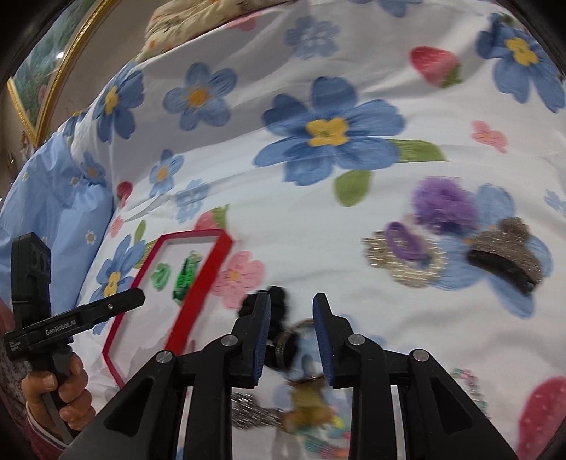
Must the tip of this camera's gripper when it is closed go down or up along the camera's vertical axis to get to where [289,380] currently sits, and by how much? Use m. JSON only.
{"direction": "down", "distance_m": 0.088}

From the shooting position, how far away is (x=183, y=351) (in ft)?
0.744

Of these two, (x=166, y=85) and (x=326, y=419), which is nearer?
(x=326, y=419)

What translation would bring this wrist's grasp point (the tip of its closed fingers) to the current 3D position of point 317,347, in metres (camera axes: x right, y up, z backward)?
(0.026, -0.058, -0.050)

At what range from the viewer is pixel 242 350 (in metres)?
0.076

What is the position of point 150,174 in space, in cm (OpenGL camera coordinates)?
(-39.8, 19.9, -52.1)

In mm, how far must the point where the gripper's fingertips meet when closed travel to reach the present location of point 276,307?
82

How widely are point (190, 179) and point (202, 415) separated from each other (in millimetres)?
500

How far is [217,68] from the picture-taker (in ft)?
1.094

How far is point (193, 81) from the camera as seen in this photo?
34.9cm

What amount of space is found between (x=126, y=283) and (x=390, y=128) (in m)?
0.613

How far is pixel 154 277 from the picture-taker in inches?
13.60

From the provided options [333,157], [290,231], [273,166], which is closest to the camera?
[290,231]

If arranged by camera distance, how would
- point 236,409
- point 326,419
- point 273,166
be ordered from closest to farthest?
point 326,419
point 236,409
point 273,166

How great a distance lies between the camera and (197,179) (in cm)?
44.8

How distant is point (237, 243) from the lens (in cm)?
30.7

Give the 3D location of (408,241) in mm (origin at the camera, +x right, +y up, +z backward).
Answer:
(116, 2, -187)

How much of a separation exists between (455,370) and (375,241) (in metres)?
0.153

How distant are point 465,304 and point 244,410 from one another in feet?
0.736

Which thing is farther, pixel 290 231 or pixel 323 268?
pixel 290 231

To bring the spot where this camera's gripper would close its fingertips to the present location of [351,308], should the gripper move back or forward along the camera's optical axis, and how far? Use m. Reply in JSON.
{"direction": "forward", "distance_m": 0.059}

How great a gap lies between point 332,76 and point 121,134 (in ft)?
1.857

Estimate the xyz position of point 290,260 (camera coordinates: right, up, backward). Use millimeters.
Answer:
(4, -20, -247)

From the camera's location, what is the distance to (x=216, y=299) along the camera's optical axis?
0.262m

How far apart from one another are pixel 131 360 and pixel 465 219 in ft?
1.648

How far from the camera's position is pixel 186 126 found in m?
0.420

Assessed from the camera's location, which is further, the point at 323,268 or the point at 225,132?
the point at 225,132
